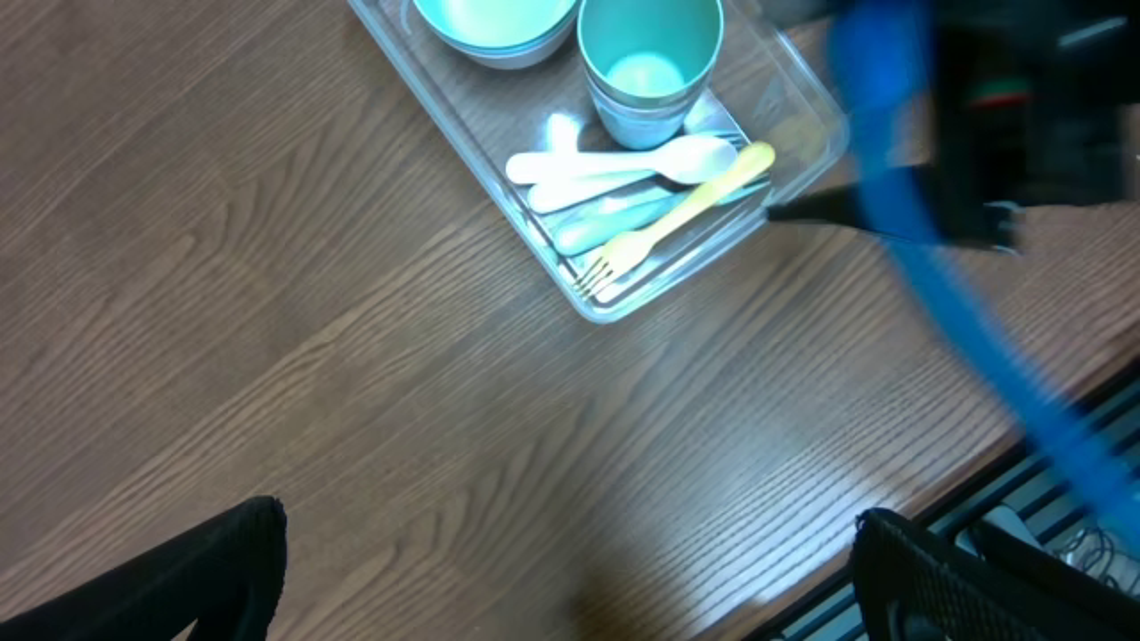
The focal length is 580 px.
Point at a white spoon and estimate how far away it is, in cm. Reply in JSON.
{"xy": [690, 159], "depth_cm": 39.7}
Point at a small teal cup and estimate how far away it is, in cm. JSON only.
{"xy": [651, 41], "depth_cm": 35.9}
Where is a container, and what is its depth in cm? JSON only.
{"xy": [504, 113], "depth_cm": 42.8}
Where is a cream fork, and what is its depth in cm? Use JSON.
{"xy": [627, 250], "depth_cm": 41.6}
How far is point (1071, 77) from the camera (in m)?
0.143
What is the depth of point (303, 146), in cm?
43.7
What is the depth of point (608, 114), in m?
0.344
